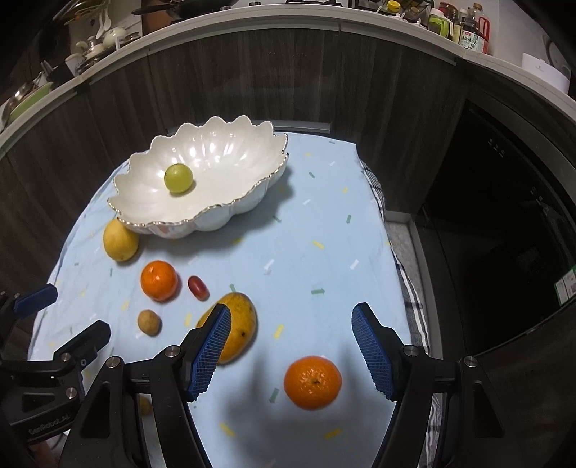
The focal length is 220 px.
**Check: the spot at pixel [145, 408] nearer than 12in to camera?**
Yes

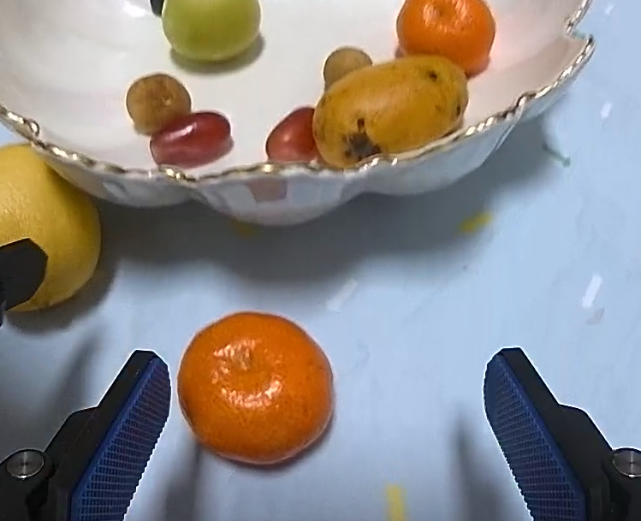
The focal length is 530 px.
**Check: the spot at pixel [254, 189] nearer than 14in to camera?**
Yes

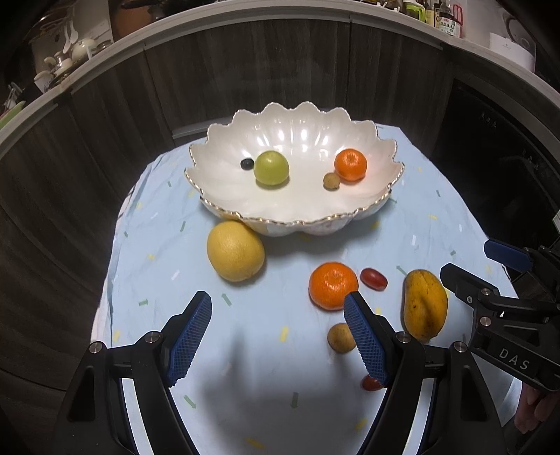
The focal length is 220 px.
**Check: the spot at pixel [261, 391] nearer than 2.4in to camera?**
No

